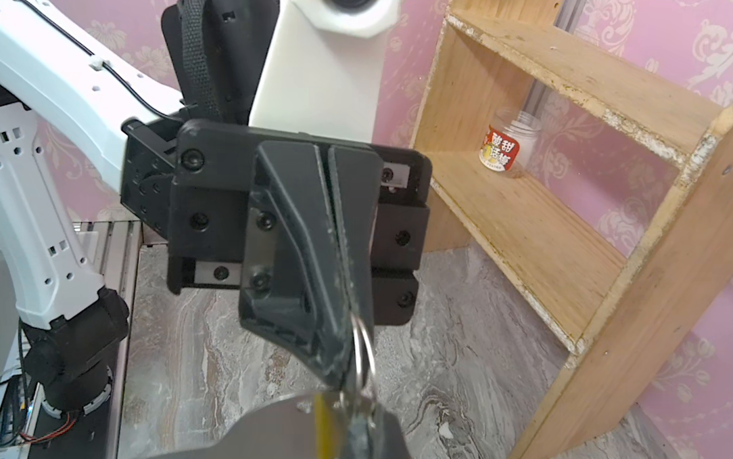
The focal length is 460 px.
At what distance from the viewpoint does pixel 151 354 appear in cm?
62.5

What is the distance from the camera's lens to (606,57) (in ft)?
1.941

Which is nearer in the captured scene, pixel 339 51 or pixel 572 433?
pixel 339 51

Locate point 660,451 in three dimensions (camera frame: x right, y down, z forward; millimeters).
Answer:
(420, 292, 678)

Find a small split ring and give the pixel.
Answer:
(362,344)

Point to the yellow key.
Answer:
[323,453]

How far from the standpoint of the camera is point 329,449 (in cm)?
13.2

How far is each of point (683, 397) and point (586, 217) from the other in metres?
0.293

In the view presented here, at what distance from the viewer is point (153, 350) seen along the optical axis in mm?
630

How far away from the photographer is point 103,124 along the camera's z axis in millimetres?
275

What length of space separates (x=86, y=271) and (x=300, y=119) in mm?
389

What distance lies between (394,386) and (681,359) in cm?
42.2

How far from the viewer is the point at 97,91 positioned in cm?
28.7

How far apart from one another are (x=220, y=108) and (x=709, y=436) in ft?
2.508

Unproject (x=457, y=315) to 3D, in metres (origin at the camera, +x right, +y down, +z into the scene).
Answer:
(0.156, 0.134, 0.796)

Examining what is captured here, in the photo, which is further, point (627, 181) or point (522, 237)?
point (627, 181)

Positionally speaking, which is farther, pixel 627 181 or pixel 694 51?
pixel 627 181

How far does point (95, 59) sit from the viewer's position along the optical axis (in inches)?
12.17

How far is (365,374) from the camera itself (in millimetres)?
107
